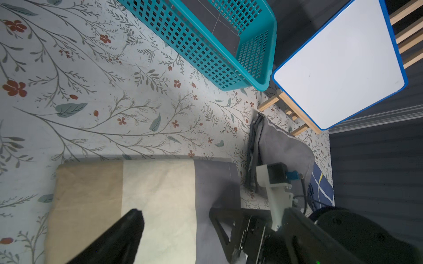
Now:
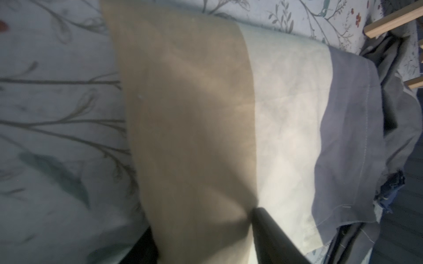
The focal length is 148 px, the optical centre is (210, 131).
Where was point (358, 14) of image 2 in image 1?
[251, 102]
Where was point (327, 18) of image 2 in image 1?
[231, 106]
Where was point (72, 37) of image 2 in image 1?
[140, 123]
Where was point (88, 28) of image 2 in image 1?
[143, 121]
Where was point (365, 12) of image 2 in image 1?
[255, 100]
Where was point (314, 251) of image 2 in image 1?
hidden
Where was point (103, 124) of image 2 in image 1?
[144, 146]
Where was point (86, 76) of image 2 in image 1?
[141, 132]
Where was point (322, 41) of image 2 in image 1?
[231, 115]
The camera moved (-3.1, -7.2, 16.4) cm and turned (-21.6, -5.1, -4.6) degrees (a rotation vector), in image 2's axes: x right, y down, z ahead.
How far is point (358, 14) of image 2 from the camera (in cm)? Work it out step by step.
Same point in image 1: (251, 102)
Lens distortion: small, but non-square pixels can throw off triangulation
Depth ≈ 19.6 cm
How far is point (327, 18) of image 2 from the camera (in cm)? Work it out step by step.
Same point in image 1: (231, 106)
Lens distortion: small, but non-square pixels can throw off triangulation
Depth ≈ 15.8 cm
